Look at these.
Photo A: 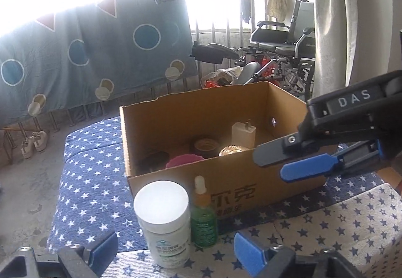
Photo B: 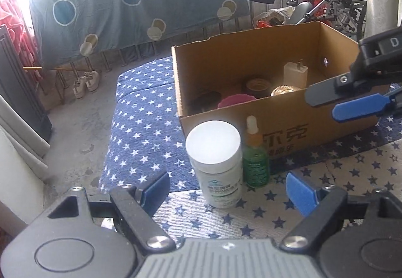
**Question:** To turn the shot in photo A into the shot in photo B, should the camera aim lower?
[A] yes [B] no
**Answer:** [A] yes

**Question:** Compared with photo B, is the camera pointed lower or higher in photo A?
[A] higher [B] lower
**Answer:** [A] higher

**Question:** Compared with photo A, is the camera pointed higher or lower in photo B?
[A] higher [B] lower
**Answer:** [B] lower

